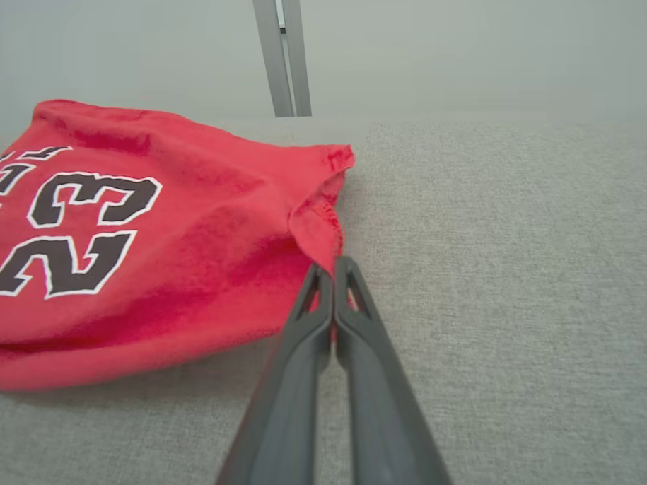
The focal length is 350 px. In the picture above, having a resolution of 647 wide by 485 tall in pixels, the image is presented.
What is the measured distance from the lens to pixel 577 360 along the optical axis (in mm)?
150

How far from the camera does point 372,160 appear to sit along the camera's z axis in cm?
28.7

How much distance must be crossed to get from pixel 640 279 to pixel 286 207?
0.614 ft

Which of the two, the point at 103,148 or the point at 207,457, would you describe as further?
the point at 103,148

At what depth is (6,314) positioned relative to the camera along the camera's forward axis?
0.531ft

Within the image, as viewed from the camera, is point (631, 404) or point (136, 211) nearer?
point (631, 404)

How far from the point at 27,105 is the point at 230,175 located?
872 millimetres

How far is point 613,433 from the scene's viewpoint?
13.0 centimetres

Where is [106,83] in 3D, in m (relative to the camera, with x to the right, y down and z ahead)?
(-0.447, -0.327, 0.700)

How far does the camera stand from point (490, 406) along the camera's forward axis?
0.462ft

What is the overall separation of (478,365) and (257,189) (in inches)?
5.42

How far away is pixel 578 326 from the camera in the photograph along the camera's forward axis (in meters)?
0.162

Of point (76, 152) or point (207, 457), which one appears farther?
point (76, 152)

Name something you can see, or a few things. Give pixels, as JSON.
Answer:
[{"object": "red hem", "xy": [322, 232]}]

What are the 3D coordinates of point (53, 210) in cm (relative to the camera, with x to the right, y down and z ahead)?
(-15.8, -1.9, 19.9)

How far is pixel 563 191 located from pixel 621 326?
109 millimetres

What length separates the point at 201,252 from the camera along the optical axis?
164mm

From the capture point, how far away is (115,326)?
6.29 inches
